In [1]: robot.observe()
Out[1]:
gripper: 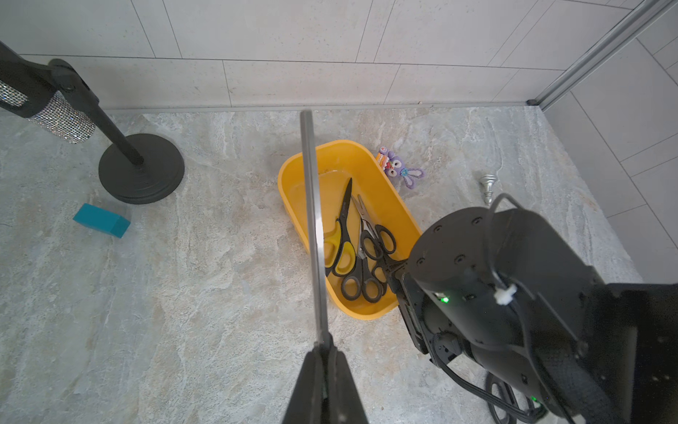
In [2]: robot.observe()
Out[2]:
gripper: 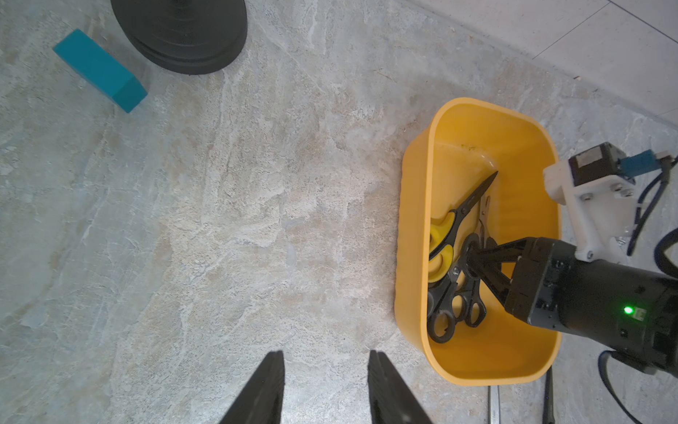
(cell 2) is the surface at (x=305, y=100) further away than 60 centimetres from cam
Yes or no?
no
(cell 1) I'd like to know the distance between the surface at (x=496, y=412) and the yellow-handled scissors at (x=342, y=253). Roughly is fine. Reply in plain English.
The vector from the surface at (x=496, y=412) to the yellow-handled scissors at (x=342, y=253) has a length of 30 centimetres.
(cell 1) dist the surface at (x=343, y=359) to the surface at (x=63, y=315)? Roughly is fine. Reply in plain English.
From the surface at (x=343, y=359) to the surface at (x=63, y=315) it is 39 centimetres.
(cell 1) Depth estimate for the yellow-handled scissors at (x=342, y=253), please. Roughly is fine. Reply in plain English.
The yellow-handled scissors at (x=342, y=253) appear at a camera distance of 38 centimetres.
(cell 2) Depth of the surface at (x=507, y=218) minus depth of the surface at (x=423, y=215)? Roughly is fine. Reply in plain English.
The distance from the camera to the surface at (x=507, y=218) minus the distance to the surface at (x=423, y=215) comes out to 9 centimetres.
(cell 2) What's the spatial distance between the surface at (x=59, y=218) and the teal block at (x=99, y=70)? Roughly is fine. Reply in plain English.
The Euclidean distance from the surface at (x=59, y=218) to the teal block at (x=99, y=70) measures 11 centimetres.
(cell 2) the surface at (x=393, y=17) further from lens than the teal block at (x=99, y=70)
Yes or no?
yes
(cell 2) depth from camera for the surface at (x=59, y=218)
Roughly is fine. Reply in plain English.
The camera depth at the surface at (x=59, y=218) is 18 centimetres.
